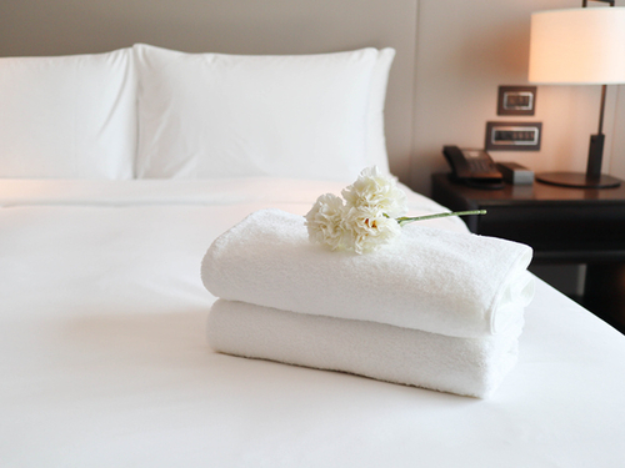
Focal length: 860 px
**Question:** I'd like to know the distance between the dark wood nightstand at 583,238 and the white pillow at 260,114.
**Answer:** The segment joining the dark wood nightstand at 583,238 and the white pillow at 260,114 has a length of 0.99 m.

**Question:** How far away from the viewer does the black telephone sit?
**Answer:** The black telephone lies at roughly 2.58 m from the camera.

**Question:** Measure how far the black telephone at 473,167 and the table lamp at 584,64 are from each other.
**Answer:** A straight line from the black telephone at 473,167 to the table lamp at 584,64 would be 0.43 m long.

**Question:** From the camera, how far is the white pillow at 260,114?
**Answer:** The picture puts the white pillow at 260,114 at a depth of 2.41 m.

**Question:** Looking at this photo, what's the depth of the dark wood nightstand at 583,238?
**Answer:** The camera sees the dark wood nightstand at 583,238 at a depth of 2.46 m.

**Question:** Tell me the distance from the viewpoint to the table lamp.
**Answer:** The z-distance from the camera to the table lamp is 2.43 m.

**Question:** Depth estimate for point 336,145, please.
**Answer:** Point 336,145 sits 2.43 m from the camera.

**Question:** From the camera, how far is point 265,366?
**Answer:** The camera sees point 265,366 at a depth of 1.45 m.

